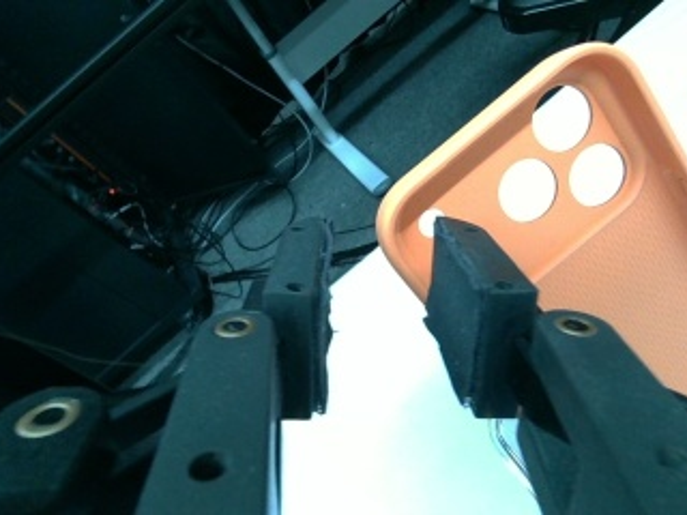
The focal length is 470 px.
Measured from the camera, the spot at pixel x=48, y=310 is 1.11 m away.
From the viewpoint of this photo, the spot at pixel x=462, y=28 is 1.60 m away.
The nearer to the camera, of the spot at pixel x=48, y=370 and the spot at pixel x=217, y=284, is the spot at pixel x=48, y=370.
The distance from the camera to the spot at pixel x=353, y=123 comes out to 1.62 m.
